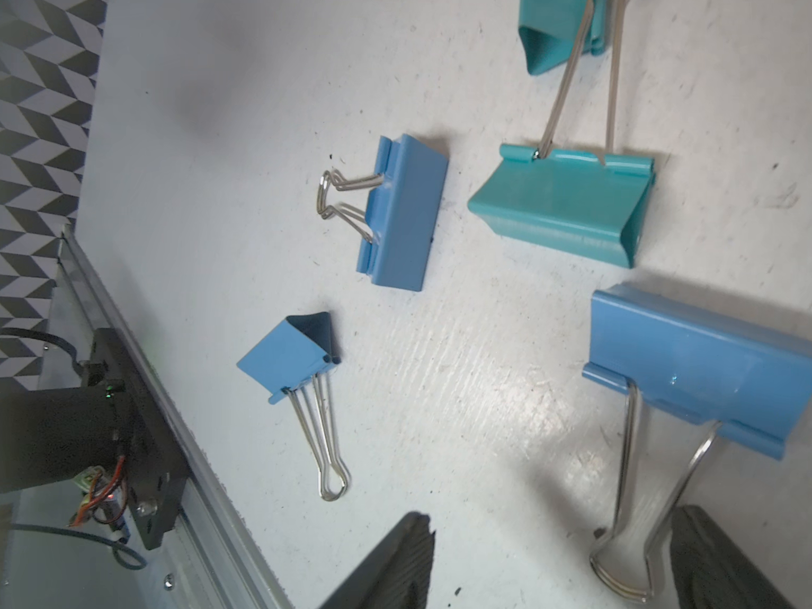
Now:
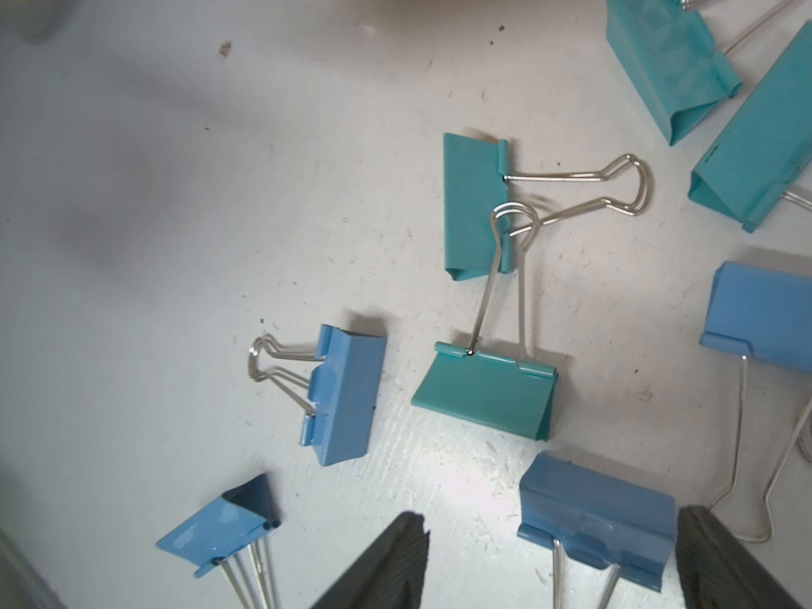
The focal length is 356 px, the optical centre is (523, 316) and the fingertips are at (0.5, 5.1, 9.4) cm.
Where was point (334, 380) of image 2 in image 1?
[388, 196]
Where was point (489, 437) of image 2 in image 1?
[557, 267]
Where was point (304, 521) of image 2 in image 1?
[361, 360]
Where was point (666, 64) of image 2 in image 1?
out of view
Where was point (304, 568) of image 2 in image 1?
[359, 406]
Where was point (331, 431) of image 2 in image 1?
[383, 250]
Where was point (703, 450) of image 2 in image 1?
out of view
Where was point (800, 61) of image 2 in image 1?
out of view
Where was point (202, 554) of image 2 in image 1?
[275, 382]
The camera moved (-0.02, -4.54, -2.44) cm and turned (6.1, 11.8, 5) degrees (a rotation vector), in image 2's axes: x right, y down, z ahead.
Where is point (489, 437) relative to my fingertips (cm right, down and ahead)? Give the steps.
Match in image 1: (557, 267)
Lens distortion: small, but non-square pixels can throw off triangulation
Estimated depth ≈ 13.7 cm
Right of the camera ≈ -1.3 cm
Down from the camera ≈ 4.3 cm
Offset = (right, down, depth) - fingertips = (-1.3, 4.3, 13.7) - (0.5, 5.1, 9.4) = (-1.8, -0.8, 4.3) cm
Is that point where the fingertips would close? no
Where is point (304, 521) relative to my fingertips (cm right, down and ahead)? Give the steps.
Match in image 1: (361, 360)
Lens distortion: small, but non-square pixels can throw off triangulation
Estimated depth ≈ 16.0 cm
Right of the camera ≈ -9.9 cm
Down from the camera ≈ 8.6 cm
Offset = (right, down, depth) - fingertips = (-9.9, 8.6, 16.0) - (0.5, 5.1, 9.4) = (-10.4, 3.5, 6.6) cm
Is that point where the fingertips would close? no
